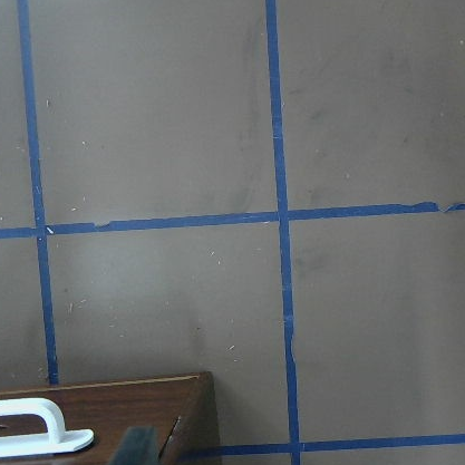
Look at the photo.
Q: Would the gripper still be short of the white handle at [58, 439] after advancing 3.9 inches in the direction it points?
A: Yes
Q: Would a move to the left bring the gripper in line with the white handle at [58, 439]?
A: Yes
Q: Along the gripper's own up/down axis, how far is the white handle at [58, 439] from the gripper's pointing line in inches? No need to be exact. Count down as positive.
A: 5
